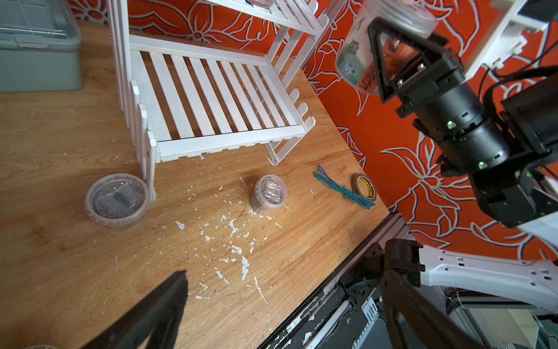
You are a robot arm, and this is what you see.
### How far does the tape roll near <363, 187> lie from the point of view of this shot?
673 mm

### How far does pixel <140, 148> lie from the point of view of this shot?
300 mm

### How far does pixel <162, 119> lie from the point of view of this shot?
282 mm

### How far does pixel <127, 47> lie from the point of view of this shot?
227 mm

